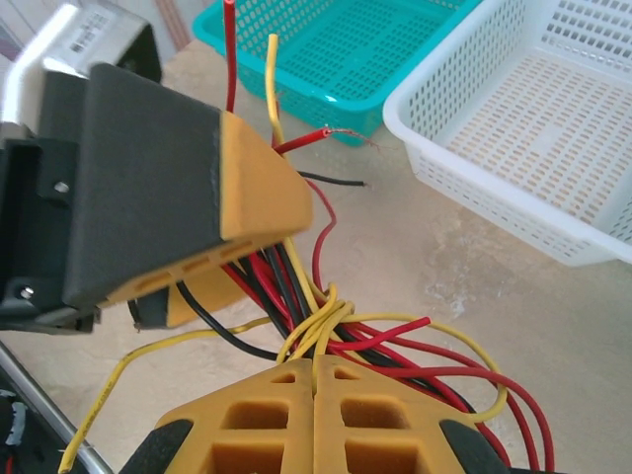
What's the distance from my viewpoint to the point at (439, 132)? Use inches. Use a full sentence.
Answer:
The z-distance from the camera to the point at (439, 132) is 18.0 in.
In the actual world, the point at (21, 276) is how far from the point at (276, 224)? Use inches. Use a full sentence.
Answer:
The point at (276, 224) lies at a distance from the point at (21, 276) of about 2.4 in.
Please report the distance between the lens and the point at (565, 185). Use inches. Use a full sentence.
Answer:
The camera sees the point at (565, 185) at a depth of 16.5 in.
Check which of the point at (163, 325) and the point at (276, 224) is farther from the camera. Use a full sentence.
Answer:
When the point at (163, 325) and the point at (276, 224) are compared by camera distance, the farther is the point at (163, 325).
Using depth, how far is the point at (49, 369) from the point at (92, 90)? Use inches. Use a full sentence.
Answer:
The real-world distance between the point at (49, 369) and the point at (92, 90) is approximately 15.6 in.
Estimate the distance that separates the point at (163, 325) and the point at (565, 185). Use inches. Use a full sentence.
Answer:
The point at (163, 325) and the point at (565, 185) sit about 16.8 in from each other.
